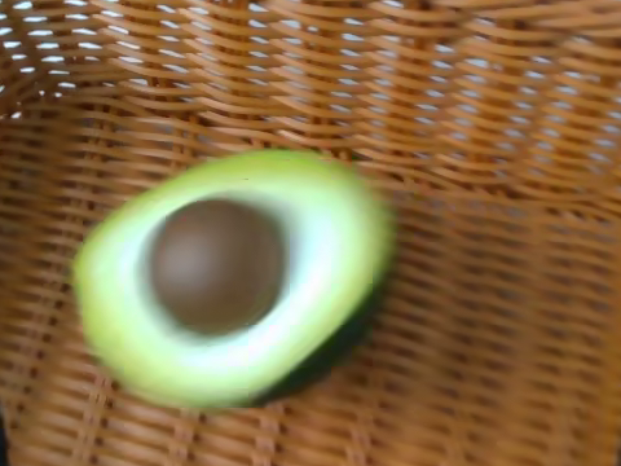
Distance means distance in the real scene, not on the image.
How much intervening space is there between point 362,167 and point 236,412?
3.64 inches

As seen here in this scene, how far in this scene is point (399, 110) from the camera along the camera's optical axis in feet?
0.84

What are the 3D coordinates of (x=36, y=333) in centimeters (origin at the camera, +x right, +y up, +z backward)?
(-8.7, -3.2, -25.2)

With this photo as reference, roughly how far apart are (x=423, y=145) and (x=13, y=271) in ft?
0.47

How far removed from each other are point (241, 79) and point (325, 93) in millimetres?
28

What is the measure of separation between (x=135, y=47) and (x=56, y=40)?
0.03 meters

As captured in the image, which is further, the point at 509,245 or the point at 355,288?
the point at 509,245

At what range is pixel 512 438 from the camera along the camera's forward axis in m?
0.25

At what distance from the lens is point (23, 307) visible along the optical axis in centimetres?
25.4

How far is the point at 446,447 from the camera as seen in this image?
0.820ft

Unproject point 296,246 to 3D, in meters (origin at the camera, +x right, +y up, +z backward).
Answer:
(-0.004, -0.004, -0.223)

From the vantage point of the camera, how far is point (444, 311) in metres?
0.26

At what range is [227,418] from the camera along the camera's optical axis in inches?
9.76

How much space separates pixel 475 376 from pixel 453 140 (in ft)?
0.25

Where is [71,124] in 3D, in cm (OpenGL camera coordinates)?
(-8.3, 3.7, -27.1)

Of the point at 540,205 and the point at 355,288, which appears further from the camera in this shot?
the point at 540,205

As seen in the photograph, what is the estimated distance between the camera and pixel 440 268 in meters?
0.27

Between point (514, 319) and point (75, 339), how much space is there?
14.3 centimetres

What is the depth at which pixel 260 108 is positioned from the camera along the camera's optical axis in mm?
268

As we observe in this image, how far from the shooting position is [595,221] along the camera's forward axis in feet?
0.90
